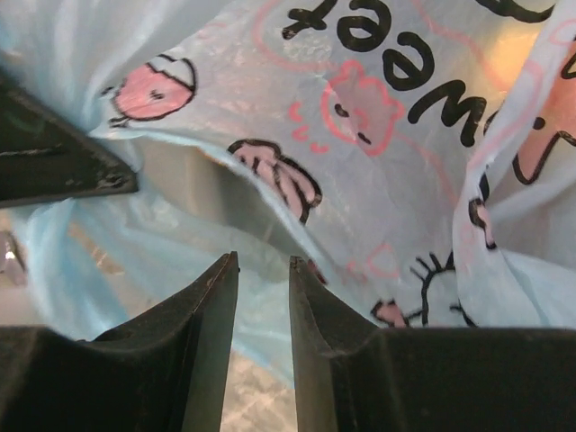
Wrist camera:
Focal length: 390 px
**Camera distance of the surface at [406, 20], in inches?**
Approx. 7 inches.

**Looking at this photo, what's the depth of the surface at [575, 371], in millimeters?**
Approx. 34 millimeters.

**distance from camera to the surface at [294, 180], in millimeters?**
Approx. 165 millimeters.

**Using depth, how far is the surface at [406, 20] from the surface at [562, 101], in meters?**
Approx. 0.08 meters.

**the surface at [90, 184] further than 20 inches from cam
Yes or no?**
No.

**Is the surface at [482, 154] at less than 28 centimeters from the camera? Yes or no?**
Yes.

